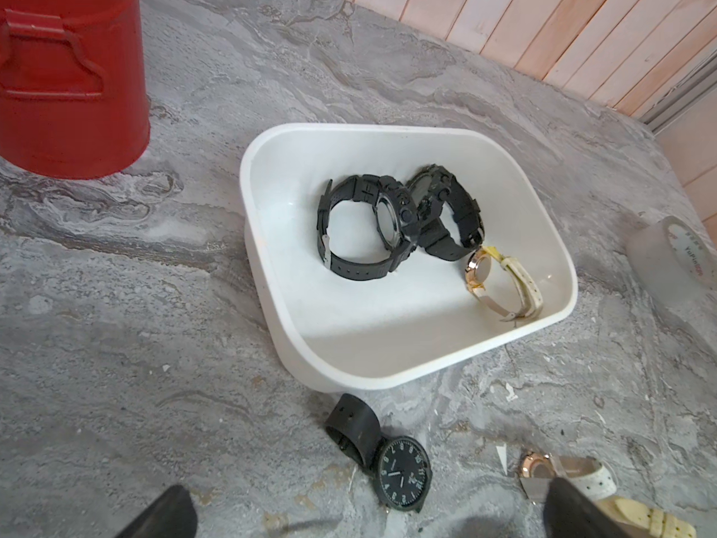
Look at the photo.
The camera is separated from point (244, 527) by 19.3 cm.
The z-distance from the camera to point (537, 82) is 56.5 cm.
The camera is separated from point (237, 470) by 20.3 cm.
